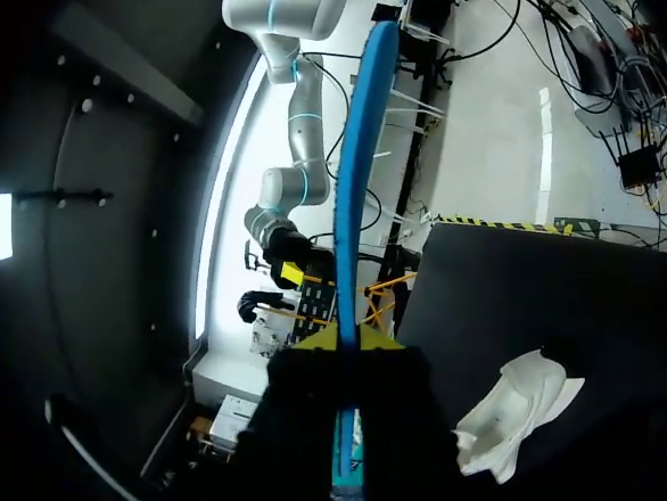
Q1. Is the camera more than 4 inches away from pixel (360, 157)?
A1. no

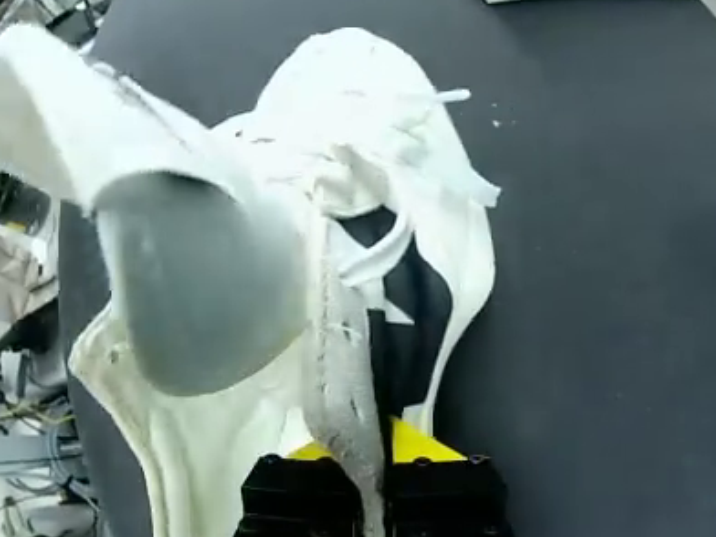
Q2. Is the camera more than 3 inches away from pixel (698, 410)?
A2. yes

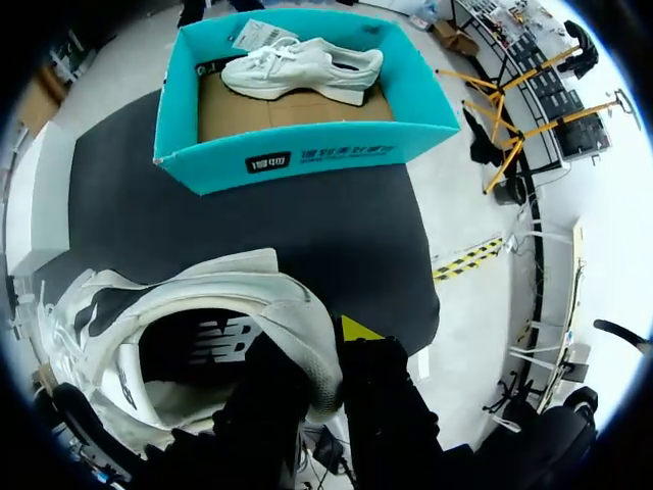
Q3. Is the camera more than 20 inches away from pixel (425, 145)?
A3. no

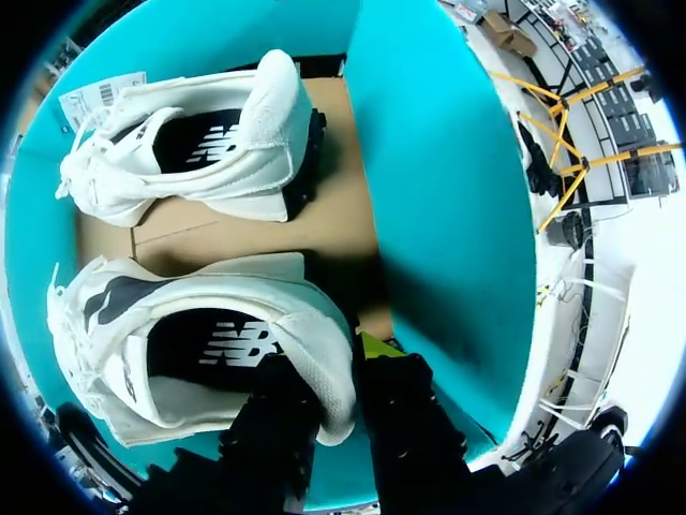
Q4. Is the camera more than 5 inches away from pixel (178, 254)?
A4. yes

